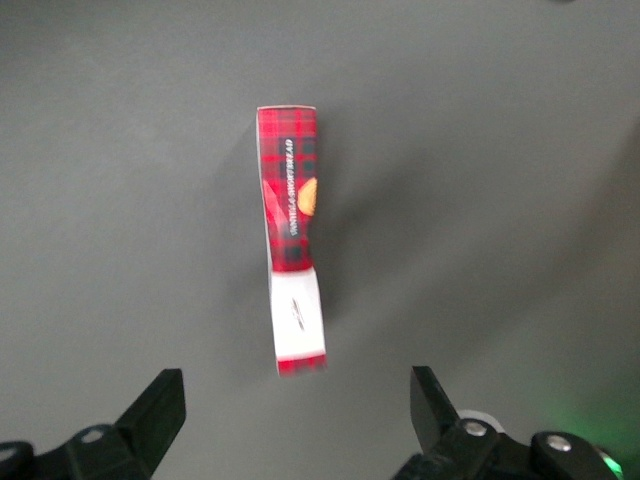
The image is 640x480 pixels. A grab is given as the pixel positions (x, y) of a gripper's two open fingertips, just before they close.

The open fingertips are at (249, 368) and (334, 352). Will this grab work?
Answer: No

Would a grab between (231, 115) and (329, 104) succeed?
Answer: No

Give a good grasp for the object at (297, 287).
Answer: [[252, 242], [319, 237]]

